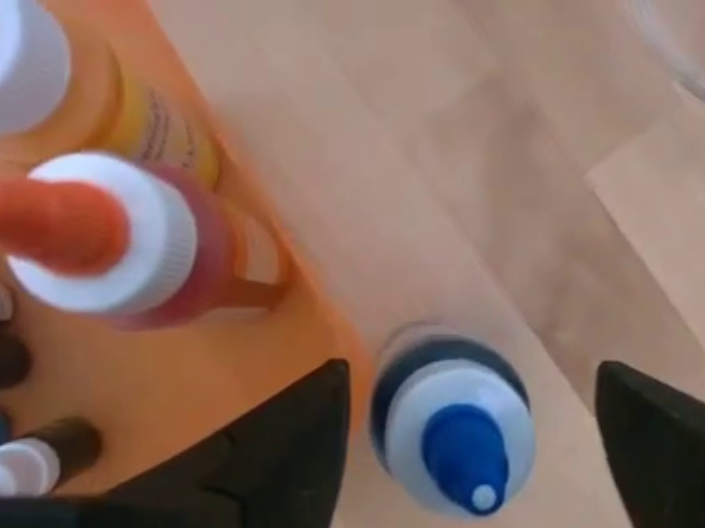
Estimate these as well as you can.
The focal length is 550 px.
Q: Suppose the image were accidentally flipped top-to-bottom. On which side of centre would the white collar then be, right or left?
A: Left.
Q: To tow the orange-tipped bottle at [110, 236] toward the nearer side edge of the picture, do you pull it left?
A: Yes.
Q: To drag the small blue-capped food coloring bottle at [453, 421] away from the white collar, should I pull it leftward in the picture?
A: No.
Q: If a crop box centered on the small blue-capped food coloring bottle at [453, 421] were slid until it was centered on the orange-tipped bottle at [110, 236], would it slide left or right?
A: Left.
